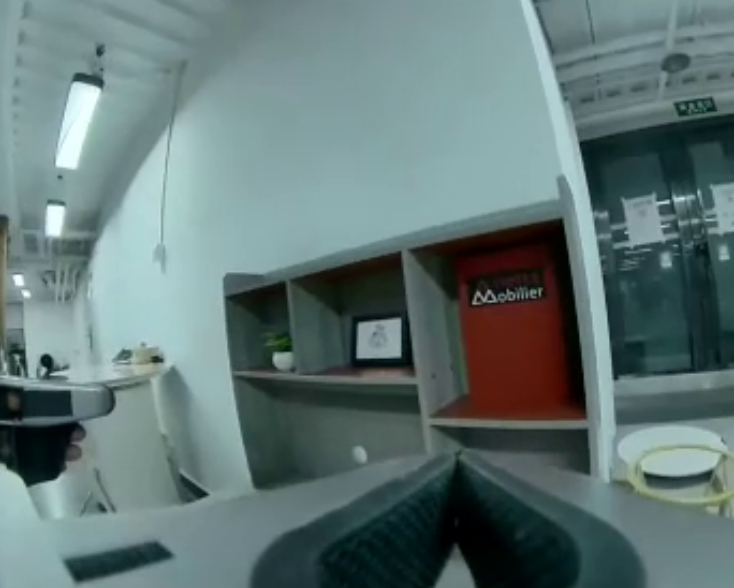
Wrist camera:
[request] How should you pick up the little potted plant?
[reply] Grip the pot gently, keeping it upright
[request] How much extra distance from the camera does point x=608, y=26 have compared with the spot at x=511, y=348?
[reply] 89.3 centimetres
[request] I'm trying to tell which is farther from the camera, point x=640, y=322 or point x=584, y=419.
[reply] Point x=640, y=322
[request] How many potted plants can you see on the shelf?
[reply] One
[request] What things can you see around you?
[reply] Shelf unit, potted plant, framed picture, red panel with lettering, ceiling lights, round white table, glass doors
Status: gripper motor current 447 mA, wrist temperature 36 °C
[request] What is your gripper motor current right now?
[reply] 447 mA
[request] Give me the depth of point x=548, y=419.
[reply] 38.1 centimetres
